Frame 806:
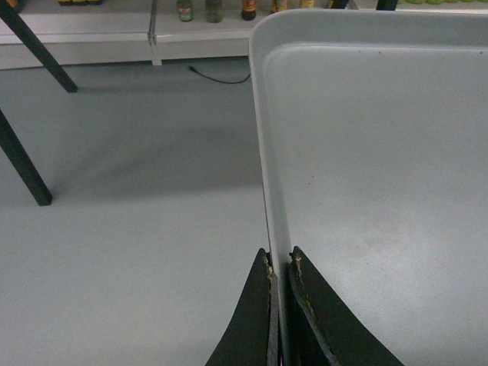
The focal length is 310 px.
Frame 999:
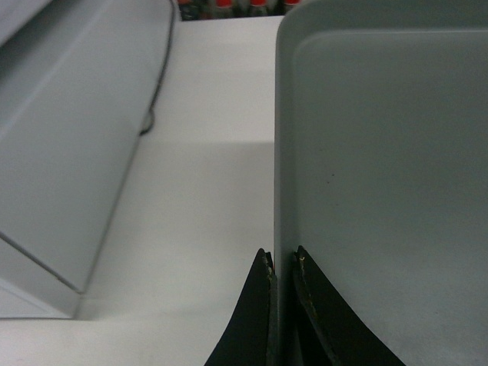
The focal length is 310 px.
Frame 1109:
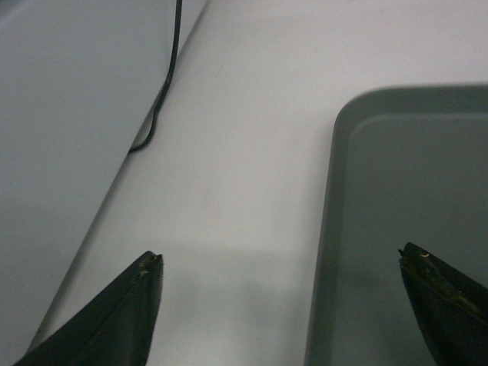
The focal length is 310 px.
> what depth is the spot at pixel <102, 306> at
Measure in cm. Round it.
Around 7 centimetres
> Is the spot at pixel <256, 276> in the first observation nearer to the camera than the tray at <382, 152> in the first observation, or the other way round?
The spot at pixel <256, 276> in the first observation
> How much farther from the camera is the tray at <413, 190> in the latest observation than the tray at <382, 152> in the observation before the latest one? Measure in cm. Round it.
4 centimetres
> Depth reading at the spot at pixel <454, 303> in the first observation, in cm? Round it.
Around 10 centimetres
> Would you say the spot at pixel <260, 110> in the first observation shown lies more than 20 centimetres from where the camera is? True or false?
False
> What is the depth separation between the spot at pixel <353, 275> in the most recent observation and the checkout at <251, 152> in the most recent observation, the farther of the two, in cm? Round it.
Around 8 centimetres
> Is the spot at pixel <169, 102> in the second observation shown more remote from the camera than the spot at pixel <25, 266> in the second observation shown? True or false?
True
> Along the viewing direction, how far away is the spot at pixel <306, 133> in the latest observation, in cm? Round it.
Around 22 centimetres
